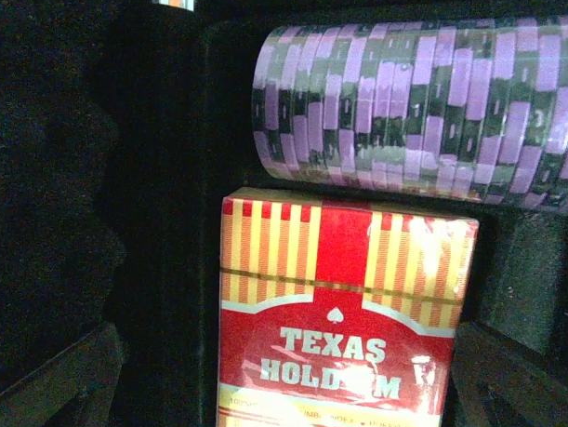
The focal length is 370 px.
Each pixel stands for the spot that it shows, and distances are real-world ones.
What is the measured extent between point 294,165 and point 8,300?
2.82 inches

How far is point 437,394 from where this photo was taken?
0.10 metres

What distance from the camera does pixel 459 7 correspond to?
0.08 meters

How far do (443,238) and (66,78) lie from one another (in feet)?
0.33

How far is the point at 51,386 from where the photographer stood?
69 mm

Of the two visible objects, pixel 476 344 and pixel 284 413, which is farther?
pixel 284 413

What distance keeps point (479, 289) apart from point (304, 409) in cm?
6.0

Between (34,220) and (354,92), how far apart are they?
0.08m

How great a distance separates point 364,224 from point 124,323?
0.08m

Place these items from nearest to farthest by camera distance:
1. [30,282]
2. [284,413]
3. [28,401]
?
[28,401]
[30,282]
[284,413]

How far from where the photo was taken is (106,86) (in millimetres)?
96

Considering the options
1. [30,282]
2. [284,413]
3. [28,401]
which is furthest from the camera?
[284,413]

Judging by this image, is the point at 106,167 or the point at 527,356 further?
the point at 106,167

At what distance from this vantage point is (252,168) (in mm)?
107

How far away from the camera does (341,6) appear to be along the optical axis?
0.09m

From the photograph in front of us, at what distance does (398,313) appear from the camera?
0.10m

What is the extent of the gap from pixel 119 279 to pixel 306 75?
82 millimetres

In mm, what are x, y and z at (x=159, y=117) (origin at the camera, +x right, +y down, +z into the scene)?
(-34, -26, 99)

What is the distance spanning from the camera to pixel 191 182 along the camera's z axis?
0.10m

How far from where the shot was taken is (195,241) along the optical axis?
104 mm

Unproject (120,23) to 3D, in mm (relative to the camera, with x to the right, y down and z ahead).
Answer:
(-42, -49, 92)

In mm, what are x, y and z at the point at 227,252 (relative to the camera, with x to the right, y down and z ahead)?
(-15, 11, 99)
